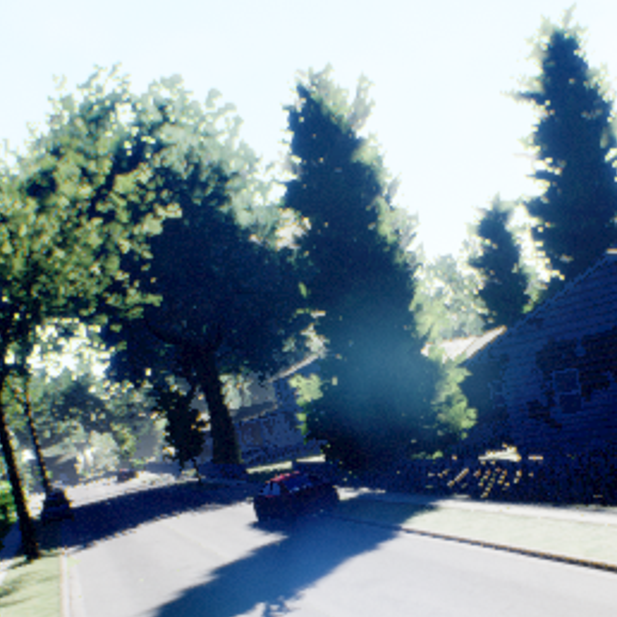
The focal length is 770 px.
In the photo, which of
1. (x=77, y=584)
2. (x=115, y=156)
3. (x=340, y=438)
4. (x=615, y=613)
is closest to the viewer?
(x=615, y=613)

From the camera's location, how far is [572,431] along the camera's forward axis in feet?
81.0

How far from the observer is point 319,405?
28631 mm

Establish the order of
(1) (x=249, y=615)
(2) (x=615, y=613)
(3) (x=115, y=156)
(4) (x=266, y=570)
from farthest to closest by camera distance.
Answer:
(3) (x=115, y=156) → (4) (x=266, y=570) → (1) (x=249, y=615) → (2) (x=615, y=613)

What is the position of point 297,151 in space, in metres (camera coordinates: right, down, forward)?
(-0.26, -5.45, 30.61)

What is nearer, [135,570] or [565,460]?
[565,460]

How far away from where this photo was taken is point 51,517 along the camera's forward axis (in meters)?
49.1

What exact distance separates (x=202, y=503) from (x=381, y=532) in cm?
2339

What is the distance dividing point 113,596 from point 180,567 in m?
2.68

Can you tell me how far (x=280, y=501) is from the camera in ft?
86.9

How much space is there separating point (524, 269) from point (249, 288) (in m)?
22.0

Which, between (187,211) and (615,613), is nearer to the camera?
(615,613)

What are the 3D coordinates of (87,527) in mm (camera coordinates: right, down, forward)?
(-12326, 12438, 42488)

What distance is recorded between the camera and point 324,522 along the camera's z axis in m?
25.2

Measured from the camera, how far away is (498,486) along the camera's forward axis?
72.2 ft

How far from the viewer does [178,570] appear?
22039 millimetres

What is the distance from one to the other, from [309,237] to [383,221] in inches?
130

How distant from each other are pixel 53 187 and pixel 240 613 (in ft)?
172

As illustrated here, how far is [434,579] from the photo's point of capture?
14059mm

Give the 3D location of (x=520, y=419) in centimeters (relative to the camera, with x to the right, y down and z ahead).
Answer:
(751, 401, 2635)

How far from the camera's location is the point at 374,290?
1123 inches

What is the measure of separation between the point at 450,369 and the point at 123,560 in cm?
1365

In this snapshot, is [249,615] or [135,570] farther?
[135,570]
